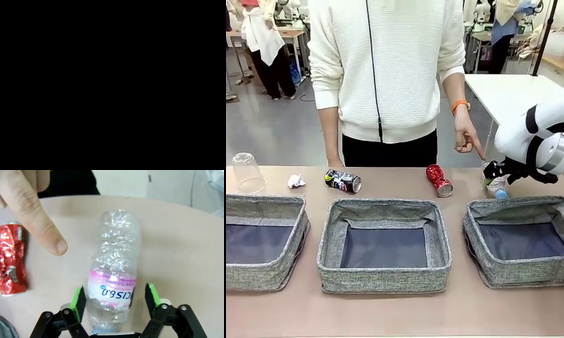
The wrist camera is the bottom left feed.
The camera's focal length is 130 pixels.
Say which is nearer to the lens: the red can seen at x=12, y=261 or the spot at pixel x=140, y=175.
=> the red can seen at x=12, y=261
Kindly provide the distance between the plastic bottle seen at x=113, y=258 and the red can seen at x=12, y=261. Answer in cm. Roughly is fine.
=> 17 cm
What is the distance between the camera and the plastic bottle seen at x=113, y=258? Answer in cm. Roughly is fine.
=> 13 cm
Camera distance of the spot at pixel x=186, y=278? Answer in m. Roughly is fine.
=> 0.16 m
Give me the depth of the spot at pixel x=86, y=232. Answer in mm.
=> 182 mm
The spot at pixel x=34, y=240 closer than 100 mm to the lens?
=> no
